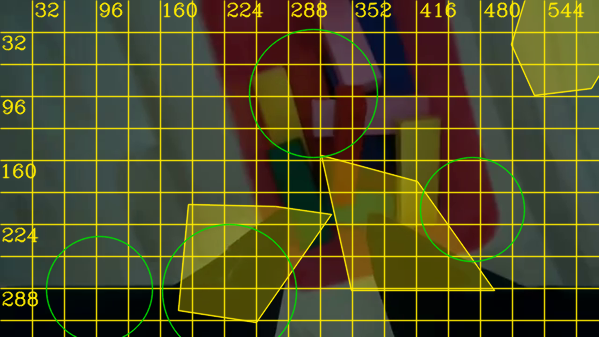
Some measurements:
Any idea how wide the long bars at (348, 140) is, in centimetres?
1.7 cm
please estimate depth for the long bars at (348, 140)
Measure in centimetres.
17.5 cm
